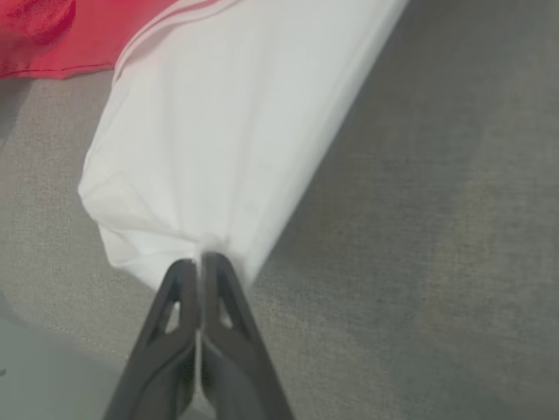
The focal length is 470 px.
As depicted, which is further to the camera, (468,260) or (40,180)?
(40,180)

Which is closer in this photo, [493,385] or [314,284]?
[493,385]

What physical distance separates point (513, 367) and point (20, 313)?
283mm

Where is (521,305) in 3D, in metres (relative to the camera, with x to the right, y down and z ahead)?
(0.062, 0.024, 0.136)

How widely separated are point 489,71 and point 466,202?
3.7cm

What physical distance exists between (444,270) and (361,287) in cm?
2.6

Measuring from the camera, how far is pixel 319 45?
0.143m

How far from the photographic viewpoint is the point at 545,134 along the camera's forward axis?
13.3 cm

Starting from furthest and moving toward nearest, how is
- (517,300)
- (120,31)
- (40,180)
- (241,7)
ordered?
(40,180) → (120,31) → (241,7) → (517,300)

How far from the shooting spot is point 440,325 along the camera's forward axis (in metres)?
0.146

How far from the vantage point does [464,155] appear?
14.3 centimetres

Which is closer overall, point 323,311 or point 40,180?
point 323,311

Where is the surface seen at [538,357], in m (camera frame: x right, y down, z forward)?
(0.065, 0.037, 0.134)

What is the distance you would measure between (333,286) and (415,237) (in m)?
0.031

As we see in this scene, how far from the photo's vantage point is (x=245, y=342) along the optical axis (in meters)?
0.076

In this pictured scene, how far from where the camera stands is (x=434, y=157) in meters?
0.147

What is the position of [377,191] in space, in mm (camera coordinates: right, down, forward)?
(30, -6, 156)

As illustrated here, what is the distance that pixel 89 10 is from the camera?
251mm

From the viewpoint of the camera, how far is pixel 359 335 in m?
0.160

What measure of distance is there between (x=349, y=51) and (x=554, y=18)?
0.169 ft

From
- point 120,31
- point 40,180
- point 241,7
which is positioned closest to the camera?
point 241,7

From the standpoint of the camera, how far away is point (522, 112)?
0.446ft

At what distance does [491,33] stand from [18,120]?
283 mm
